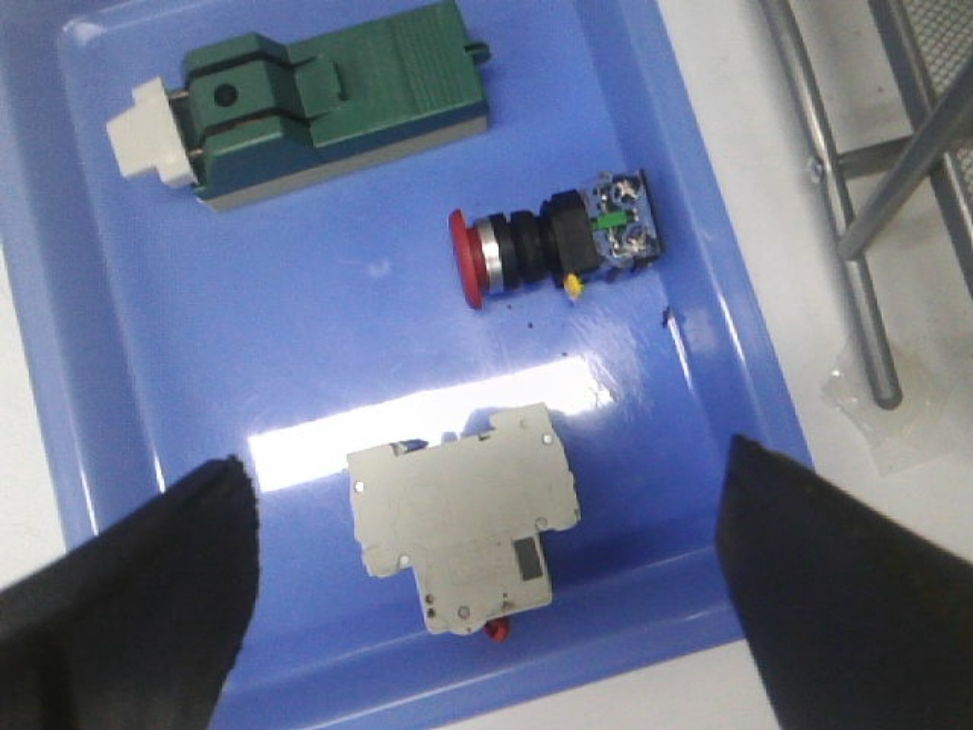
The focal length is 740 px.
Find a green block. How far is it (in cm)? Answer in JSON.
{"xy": [275, 117], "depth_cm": 26.6}
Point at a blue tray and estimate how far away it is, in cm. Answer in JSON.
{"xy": [295, 330], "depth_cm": 30.4}
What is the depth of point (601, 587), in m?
0.284
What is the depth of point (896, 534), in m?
0.082
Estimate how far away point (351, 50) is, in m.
0.286
